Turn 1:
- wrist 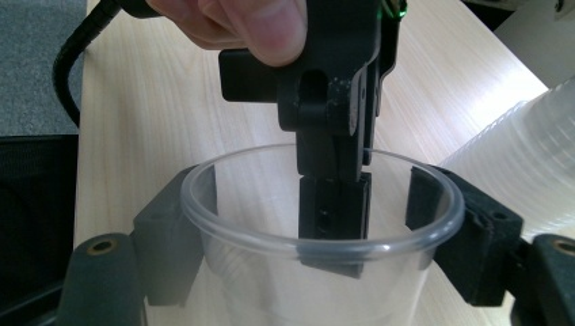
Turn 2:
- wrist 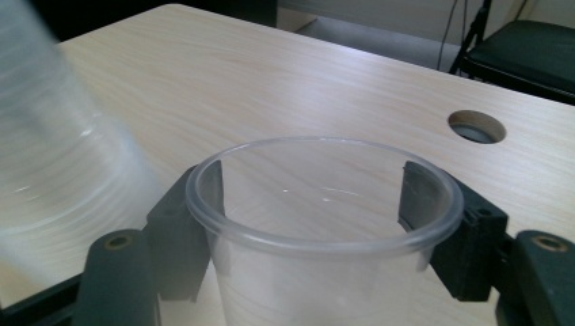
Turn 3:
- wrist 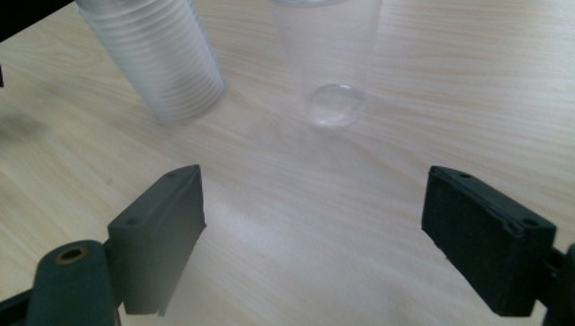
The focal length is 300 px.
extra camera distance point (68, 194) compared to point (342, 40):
6.2 centimeters.
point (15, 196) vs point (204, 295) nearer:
Point (204, 295).
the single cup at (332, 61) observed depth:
16.9 centimeters.
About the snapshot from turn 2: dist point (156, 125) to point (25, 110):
20.6 centimeters.
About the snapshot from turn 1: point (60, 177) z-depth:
27.0 centimeters.
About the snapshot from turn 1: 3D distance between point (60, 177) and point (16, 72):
103.0 centimeters.
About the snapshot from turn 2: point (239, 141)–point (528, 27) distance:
114.1 centimeters.
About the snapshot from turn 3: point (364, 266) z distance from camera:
15.0 centimeters.
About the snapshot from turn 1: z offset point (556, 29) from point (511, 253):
122.0 centimeters.
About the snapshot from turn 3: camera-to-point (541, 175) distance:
16.1 centimeters.
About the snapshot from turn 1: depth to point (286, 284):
6.6 centimeters.
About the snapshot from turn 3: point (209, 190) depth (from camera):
19.7 centimeters.
